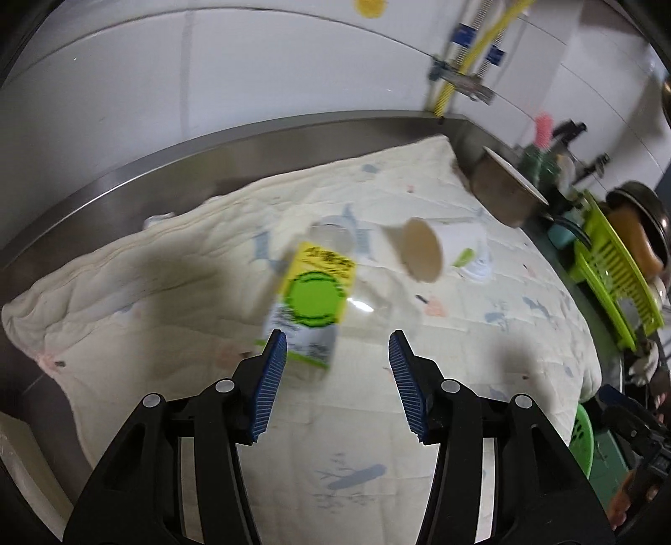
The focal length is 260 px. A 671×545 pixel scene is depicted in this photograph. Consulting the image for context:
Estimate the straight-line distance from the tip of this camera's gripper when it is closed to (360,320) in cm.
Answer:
10.4

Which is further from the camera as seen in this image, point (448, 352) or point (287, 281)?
point (448, 352)

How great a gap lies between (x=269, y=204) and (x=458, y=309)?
0.232 m

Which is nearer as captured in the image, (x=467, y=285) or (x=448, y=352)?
(x=448, y=352)

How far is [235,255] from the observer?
0.749 feet

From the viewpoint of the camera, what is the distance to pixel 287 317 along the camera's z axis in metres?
0.169

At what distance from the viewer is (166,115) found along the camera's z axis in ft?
0.418

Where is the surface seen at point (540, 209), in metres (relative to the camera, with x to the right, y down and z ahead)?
(0.411, -0.124, 0.395)

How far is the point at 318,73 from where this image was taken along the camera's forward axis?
195 millimetres

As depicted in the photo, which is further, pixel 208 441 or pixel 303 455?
pixel 303 455

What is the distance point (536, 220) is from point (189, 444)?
828mm

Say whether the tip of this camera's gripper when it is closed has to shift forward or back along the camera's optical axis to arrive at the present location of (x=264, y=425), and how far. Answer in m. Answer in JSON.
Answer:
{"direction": "back", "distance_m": 0.059}

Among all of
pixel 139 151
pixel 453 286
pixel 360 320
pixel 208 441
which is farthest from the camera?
pixel 453 286

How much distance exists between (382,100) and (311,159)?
0.497ft

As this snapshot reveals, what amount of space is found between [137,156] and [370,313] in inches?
9.43

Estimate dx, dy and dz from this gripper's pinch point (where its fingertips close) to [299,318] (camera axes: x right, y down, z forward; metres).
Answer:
(-0.026, -0.002, 0.041)

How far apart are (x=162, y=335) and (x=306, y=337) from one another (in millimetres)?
119

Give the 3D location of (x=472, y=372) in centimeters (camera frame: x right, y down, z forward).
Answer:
(13.9, 10.5, 22.7)

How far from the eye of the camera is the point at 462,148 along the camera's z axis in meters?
0.557

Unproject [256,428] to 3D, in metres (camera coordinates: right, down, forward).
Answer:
(-0.025, 0.048, 0.065)

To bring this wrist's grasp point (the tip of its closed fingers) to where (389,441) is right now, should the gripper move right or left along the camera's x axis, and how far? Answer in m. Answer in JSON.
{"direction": "right", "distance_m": 0.042}

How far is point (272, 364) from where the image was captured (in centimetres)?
9.2

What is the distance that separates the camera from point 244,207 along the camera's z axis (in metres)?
0.204

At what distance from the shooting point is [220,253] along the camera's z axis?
0.709 feet

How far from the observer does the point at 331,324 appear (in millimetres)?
177

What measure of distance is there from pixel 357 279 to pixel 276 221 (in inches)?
4.01

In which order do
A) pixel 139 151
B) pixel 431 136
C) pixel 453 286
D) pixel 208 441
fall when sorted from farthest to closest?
pixel 431 136 → pixel 453 286 → pixel 139 151 → pixel 208 441
